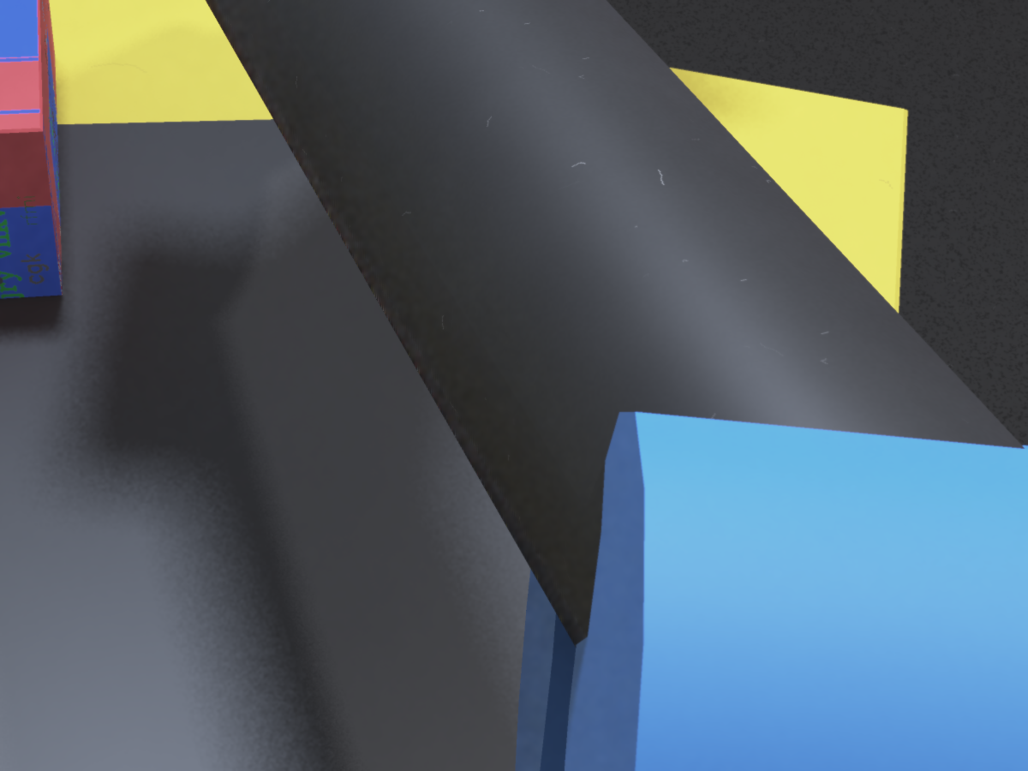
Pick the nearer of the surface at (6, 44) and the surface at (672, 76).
the surface at (672, 76)
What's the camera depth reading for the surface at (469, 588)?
60.5 cm
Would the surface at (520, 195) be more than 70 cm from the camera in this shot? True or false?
false
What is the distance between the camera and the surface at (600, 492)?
26.2 cm
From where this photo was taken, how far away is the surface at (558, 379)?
27.7 cm
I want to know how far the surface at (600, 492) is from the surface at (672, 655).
6.3 cm
